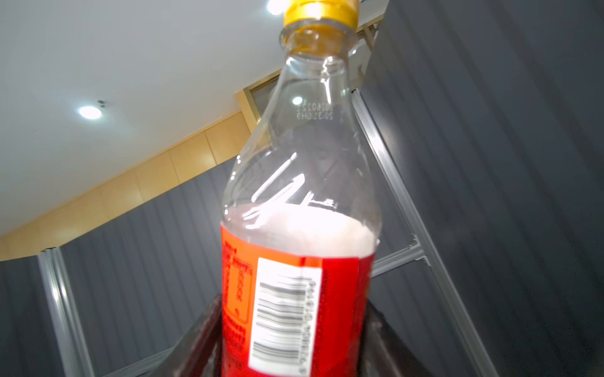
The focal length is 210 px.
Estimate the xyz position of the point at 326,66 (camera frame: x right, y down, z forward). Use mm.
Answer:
(14, -45, 87)

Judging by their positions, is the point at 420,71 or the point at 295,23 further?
the point at 420,71

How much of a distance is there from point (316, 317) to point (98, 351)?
1.081 m

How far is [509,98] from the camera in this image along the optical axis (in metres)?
0.238

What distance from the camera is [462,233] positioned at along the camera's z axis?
0.433 metres

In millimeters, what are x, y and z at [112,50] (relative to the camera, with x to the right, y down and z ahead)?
(-1133, -798, 1345)

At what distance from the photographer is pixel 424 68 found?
0.340m

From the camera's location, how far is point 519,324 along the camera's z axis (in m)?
0.382

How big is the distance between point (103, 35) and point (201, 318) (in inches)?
71.65

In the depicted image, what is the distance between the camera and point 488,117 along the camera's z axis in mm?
271

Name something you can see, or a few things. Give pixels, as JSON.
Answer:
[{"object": "clear plastic bottle", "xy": [300, 163]}]

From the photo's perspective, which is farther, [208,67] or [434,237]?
[208,67]

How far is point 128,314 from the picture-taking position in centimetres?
73.1

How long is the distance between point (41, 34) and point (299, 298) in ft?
6.192

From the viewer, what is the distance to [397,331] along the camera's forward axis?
0.625 meters

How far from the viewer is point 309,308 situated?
6.5 cm

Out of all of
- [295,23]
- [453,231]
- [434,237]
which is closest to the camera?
[295,23]
